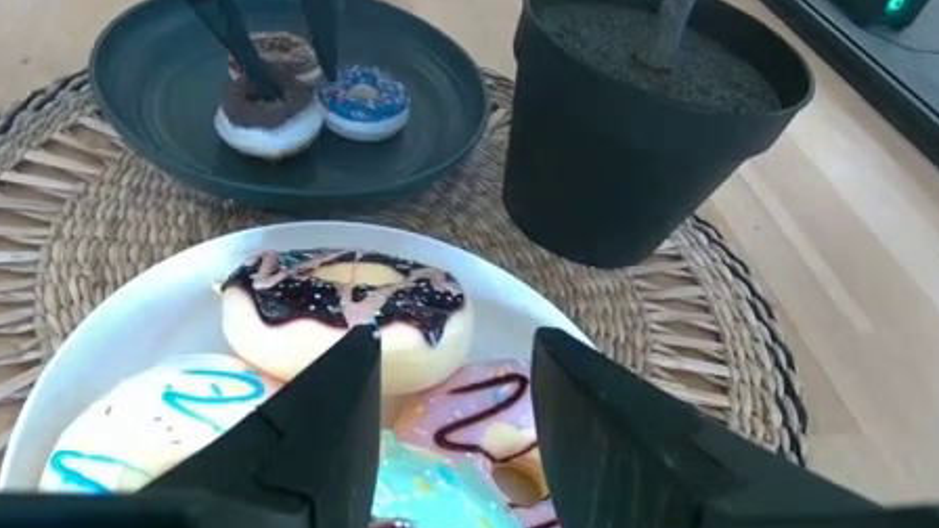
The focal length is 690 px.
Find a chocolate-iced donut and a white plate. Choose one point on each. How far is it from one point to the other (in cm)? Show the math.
Chocolate-iced donut: pixel (300, 292), depth ≈ 19.7 cm
White plate: pixel (156, 321), depth ≈ 23.8 cm
Gap across the image ≈ 5.7 cm
Depth gap = 23.8 - 19.7 = 4.1 cm
Total distance = sqrt(gap across the image^2 + depth gap^2) = sqrt(5.7^2 + 4.1^2) = 7.0 cm
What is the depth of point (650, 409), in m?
0.08
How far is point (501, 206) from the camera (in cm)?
33.8
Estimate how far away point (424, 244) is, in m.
0.27
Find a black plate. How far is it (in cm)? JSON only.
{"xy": [156, 61], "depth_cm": 34.4}
